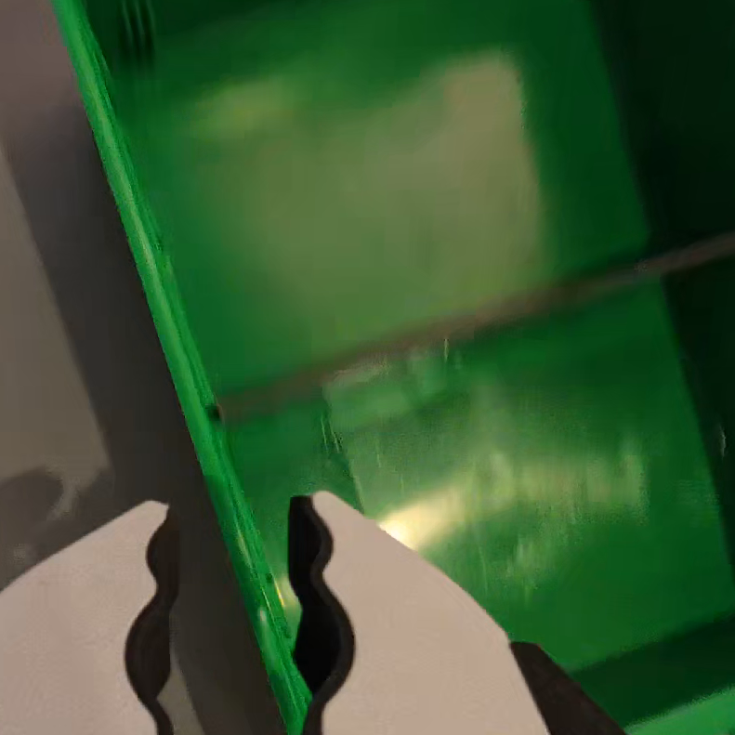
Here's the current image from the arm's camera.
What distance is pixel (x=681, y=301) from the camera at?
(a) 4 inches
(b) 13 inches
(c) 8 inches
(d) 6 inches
b
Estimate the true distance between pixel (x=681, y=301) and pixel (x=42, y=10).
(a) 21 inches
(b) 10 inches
b
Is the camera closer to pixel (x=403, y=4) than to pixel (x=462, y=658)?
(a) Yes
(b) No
b
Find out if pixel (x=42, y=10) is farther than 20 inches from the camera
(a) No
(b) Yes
a
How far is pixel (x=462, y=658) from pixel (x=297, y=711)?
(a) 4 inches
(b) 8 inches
a
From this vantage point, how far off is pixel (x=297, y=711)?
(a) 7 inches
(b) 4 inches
a
